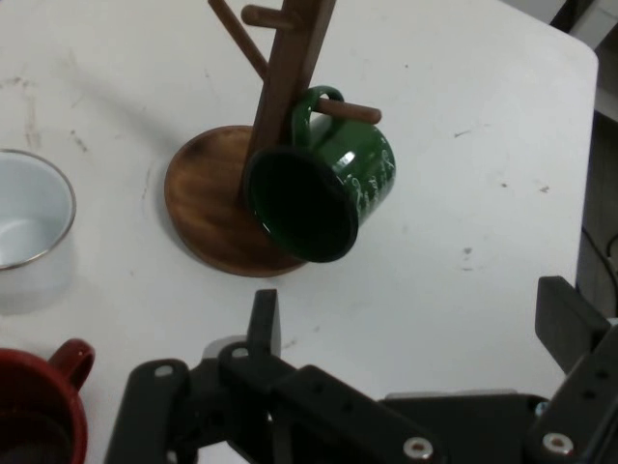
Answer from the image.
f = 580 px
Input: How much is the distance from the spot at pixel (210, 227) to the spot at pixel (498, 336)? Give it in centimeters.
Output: 25.8
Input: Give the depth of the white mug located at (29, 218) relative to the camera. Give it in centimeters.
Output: 42.6
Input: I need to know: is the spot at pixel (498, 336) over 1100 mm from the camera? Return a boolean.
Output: false
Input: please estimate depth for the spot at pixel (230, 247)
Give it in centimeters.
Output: 45.9
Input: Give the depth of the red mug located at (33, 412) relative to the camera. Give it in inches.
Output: 14.4
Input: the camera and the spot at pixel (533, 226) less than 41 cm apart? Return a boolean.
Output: false
